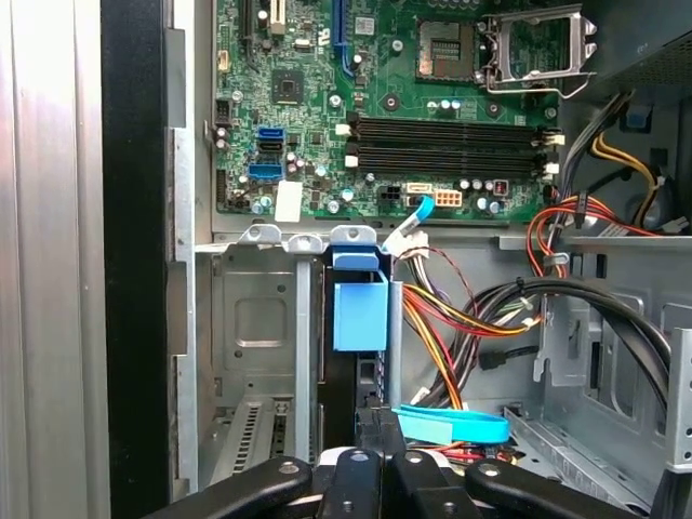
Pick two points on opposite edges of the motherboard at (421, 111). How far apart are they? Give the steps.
True size ≈ 24.4 cm
Edge pixels: (215, 111), (557, 111)
Size in the image = 557 - 215 = 342 px
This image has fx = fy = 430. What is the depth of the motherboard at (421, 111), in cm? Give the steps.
Distance from the camera = focal length * true size / size in the image = 430 * 24.4 / 342 = 30.7 cm
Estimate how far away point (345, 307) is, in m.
0.162
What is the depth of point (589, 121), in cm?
32.5
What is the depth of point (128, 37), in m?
0.132
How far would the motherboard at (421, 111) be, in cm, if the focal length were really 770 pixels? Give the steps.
Distance from the camera = focal length * true size / size in the image = 770 * 24.4 / 342 = 54.9 cm
